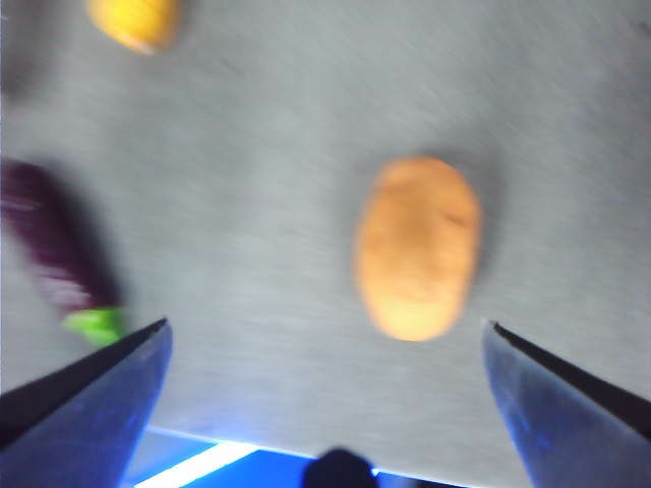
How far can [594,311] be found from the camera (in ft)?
0.797

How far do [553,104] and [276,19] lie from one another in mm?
189

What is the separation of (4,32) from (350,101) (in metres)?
0.340

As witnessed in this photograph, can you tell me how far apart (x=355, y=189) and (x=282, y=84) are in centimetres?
9.1

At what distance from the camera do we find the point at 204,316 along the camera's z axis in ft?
1.043

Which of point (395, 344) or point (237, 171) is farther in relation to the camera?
point (237, 171)

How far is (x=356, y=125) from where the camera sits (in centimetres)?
29.1

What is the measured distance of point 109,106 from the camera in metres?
0.358

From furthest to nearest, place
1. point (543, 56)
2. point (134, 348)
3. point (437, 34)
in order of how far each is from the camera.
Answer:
point (437, 34) > point (543, 56) > point (134, 348)

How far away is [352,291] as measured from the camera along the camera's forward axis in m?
0.286

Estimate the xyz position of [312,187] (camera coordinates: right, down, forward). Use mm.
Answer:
(-14, -36, 299)

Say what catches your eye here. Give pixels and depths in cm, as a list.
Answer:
- potato (418, 247): 21.5 cm

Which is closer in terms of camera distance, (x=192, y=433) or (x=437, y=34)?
(x=437, y=34)

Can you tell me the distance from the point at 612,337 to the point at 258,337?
206 millimetres

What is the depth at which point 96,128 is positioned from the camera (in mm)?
360

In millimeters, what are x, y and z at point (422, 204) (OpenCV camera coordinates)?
(42, -18, 219)

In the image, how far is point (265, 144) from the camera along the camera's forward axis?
312mm

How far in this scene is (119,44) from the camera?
0.360 metres
